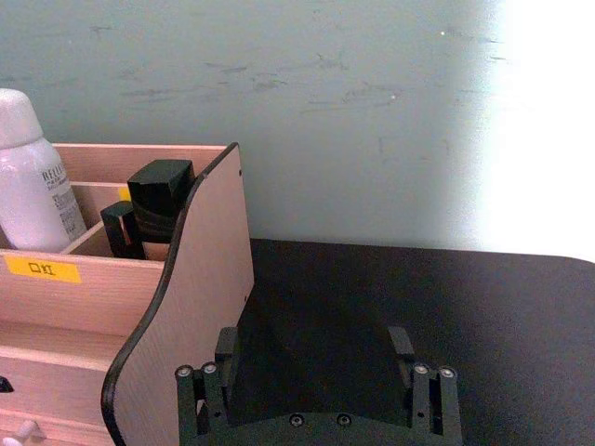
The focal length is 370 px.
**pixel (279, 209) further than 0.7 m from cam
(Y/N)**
N

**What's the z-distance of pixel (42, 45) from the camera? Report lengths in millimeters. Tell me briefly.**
The camera is separated from pixel (42, 45) by 365 mm.

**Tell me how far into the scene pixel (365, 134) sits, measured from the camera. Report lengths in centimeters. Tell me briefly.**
From where the picture was taken, pixel (365, 134) is about 35.7 cm away.

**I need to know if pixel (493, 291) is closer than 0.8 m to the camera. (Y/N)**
Y

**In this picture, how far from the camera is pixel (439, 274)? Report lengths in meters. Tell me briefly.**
Looking through the camera, pixel (439, 274) is about 0.349 m away.

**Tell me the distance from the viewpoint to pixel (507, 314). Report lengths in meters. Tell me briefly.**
Pixel (507, 314) sits 0.301 m from the camera.

